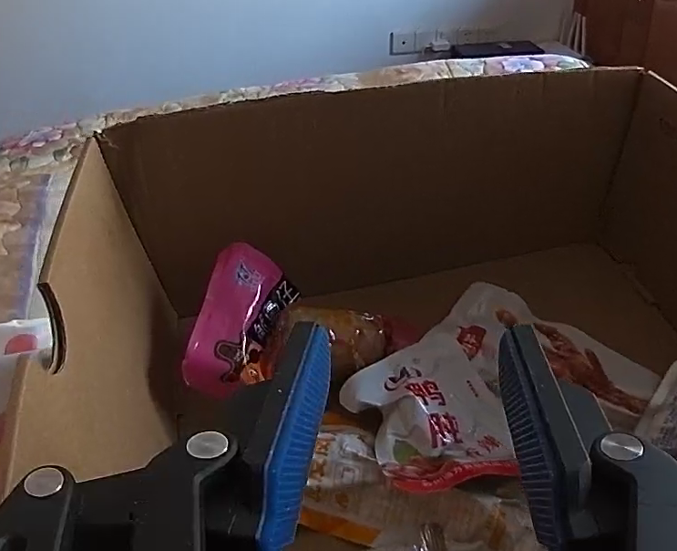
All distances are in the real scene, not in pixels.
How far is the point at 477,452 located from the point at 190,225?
0.531ft

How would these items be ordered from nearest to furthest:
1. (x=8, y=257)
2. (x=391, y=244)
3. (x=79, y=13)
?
1. (x=391, y=244)
2. (x=8, y=257)
3. (x=79, y=13)

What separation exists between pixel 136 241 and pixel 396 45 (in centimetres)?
166.1

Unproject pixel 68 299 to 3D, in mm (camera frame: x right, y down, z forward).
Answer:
(-88, 10, 167)

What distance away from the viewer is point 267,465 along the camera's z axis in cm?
7.7

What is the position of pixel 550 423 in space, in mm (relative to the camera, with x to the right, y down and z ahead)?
(32, 24, 80)

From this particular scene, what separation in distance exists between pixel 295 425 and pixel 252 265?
0.558ft

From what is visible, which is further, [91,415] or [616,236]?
[616,236]

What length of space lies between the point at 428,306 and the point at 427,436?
0.297 ft

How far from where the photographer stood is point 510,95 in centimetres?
24.7

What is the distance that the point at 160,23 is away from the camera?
4.988ft

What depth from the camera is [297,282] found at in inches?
11.45

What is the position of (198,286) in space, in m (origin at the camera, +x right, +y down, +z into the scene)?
(-0.072, 0.007, 0.282)

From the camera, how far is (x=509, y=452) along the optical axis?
209mm

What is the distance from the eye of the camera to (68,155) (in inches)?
35.01

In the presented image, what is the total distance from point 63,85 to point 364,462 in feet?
5.805

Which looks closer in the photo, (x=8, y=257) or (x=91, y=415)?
(x=91, y=415)

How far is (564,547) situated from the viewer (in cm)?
6.4

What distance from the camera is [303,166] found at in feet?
0.820

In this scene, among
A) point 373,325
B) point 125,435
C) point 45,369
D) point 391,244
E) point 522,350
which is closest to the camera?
point 522,350

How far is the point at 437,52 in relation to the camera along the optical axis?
174.8 cm

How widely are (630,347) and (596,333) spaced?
20 mm

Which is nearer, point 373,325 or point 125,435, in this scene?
point 125,435
